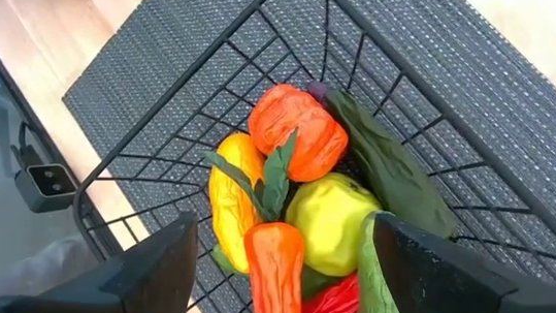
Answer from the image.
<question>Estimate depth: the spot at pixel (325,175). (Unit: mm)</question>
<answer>Approx. 251mm.</answer>
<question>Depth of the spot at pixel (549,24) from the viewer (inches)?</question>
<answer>Approx. 10.2in.</answer>
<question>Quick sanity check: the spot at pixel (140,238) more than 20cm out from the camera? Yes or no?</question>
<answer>Yes.</answer>
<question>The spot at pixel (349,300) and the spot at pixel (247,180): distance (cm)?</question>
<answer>Approx. 11.1cm.</answer>
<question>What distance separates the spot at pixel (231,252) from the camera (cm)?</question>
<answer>Approx. 24.7cm.</answer>
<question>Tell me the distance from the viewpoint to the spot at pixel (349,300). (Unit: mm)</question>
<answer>Approx. 235mm.</answer>
